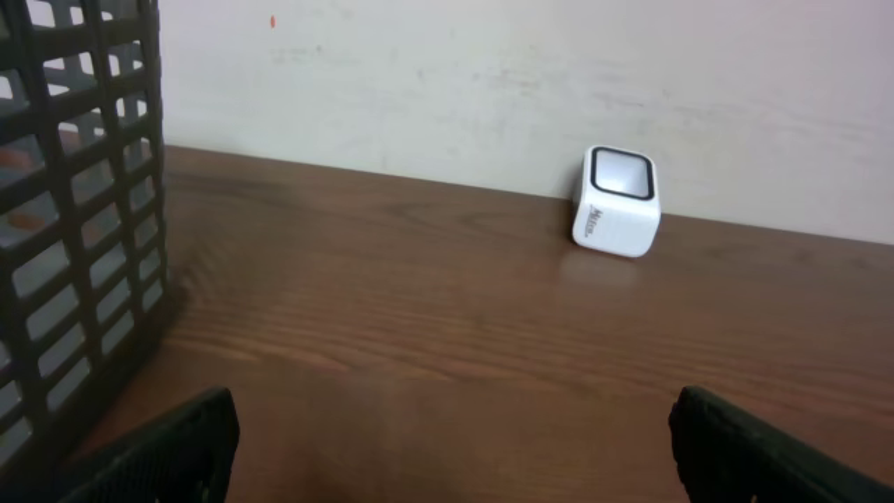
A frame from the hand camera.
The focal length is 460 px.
Query: Do you know how far the fingertips are from the basket seen at x=85, y=299? Measure in mm. Digits only.
Result: 206
